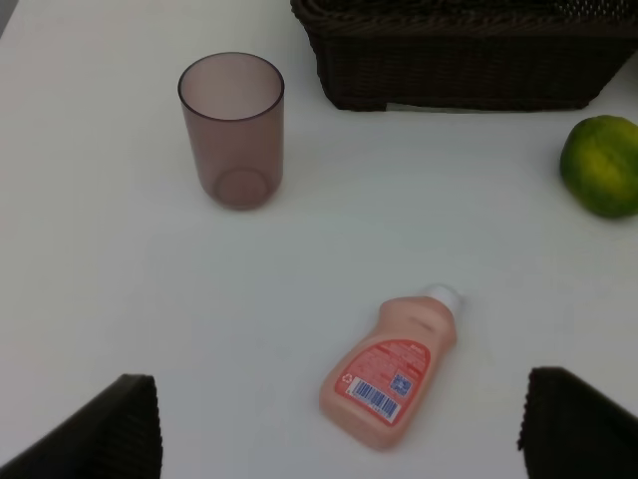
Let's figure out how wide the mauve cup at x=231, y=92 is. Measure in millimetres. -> The width of the mauve cup at x=231, y=92 is 63 millimetres.
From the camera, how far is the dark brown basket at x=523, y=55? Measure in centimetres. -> The dark brown basket at x=523, y=55 lies at roughly 47.3 centimetres from the camera.
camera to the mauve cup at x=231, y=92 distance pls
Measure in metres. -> Along the camera's viewing axis, the mauve cup at x=231, y=92 is 0.437 metres out.
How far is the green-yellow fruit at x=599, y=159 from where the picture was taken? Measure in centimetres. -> The distance between the lens and the green-yellow fruit at x=599, y=159 is 45.0 centimetres.
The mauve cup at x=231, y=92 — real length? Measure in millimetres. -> The real-world length of the mauve cup at x=231, y=92 comes to approximately 111 millimetres.
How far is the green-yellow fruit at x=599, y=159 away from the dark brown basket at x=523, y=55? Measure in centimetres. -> A straight line from the green-yellow fruit at x=599, y=159 to the dark brown basket at x=523, y=55 would be 9.9 centimetres long.
